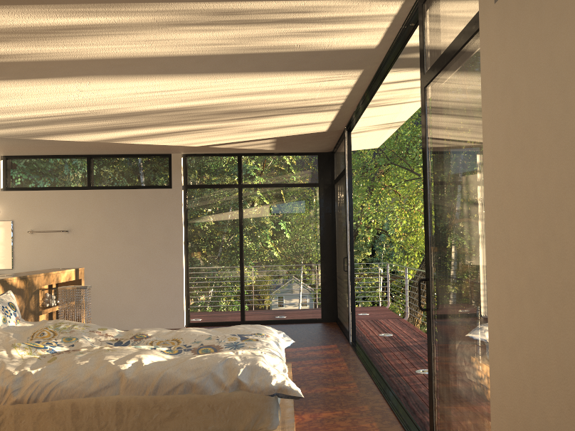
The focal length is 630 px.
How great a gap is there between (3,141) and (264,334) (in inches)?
114

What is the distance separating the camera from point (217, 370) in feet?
10.5

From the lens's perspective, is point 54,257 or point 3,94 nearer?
point 3,94

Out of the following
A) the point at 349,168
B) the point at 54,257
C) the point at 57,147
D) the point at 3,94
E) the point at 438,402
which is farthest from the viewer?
the point at 54,257

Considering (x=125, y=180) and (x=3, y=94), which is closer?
(x=3, y=94)

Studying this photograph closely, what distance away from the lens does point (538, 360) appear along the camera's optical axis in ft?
5.65

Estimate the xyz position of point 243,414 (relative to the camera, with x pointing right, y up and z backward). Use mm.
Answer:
(-218, -983, -3116)

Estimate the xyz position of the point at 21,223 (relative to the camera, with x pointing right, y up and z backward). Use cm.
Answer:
(-367, -12, -905)

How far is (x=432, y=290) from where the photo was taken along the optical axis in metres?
3.13

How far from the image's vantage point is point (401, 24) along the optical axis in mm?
3709

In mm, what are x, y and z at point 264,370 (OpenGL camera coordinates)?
(-117, -787, -3208)

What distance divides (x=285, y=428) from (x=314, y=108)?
3369mm

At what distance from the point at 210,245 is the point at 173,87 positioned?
16.5ft

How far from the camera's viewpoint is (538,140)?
5.57 ft

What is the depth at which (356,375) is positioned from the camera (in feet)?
18.1

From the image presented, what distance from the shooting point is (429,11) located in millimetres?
3082

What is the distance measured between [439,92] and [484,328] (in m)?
1.18

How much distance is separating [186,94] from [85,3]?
1.82 metres

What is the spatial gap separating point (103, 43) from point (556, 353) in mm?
2640

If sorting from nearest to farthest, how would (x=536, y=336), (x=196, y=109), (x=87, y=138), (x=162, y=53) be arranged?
(x=536, y=336)
(x=162, y=53)
(x=196, y=109)
(x=87, y=138)

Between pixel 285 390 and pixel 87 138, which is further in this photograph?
pixel 87 138

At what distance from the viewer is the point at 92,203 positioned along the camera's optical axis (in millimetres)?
9071

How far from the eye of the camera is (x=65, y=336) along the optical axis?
4041 millimetres
